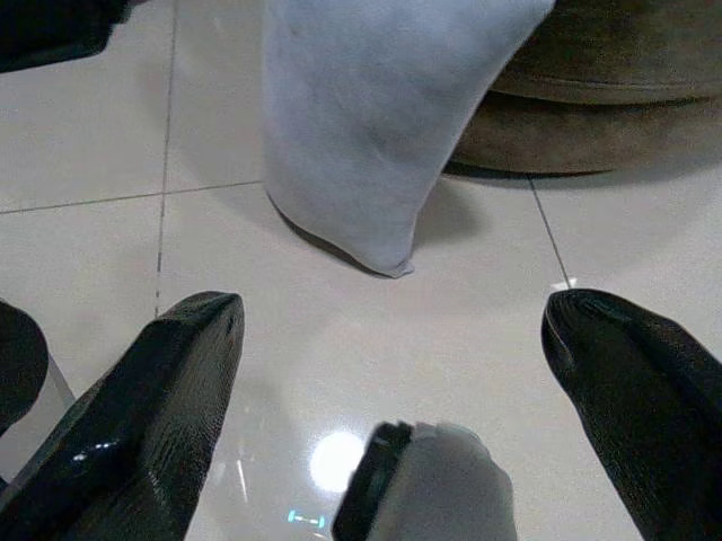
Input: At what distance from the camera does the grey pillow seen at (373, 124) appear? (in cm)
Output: 40.6cm or so.
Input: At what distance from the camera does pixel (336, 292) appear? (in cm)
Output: 62.5cm or so.
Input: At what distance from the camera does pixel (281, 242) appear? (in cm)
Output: 66.3cm or so.
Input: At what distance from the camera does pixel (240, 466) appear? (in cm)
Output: 53.9cm or so.
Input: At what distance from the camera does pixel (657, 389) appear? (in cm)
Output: 6.8cm or so.
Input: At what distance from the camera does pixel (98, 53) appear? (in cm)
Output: 86.3cm or so.
